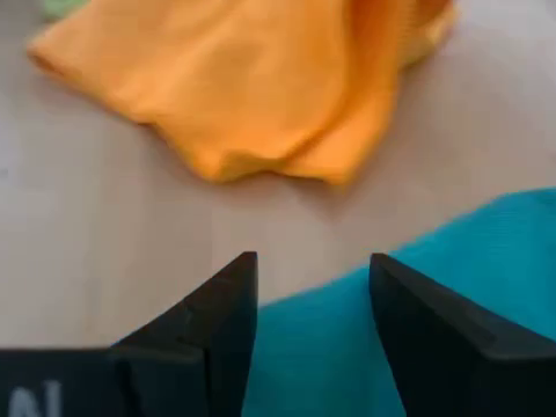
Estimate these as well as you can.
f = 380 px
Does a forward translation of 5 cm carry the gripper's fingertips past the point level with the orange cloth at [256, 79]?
No

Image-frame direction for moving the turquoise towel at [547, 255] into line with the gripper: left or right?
Left

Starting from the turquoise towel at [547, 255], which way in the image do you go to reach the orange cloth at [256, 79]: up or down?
Up

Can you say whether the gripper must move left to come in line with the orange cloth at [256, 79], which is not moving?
Yes

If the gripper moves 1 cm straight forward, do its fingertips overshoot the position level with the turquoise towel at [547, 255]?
No

